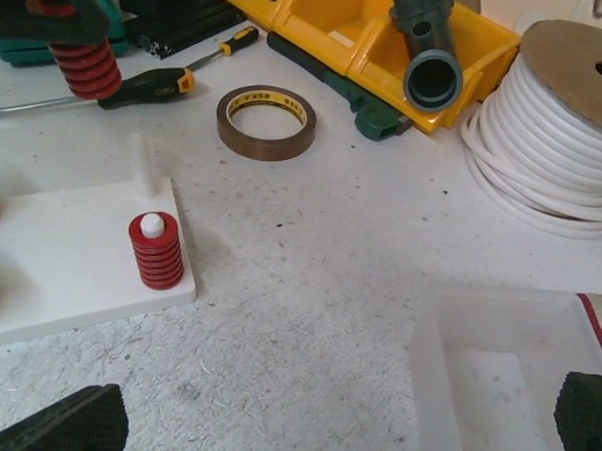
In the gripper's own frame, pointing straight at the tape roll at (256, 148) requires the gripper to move down.
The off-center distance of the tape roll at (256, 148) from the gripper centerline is 7.6 centimetres left.
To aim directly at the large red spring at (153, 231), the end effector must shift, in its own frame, down.
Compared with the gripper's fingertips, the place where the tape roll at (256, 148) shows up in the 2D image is higher.
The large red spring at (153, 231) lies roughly 21.9 centimetres from the fingertips.
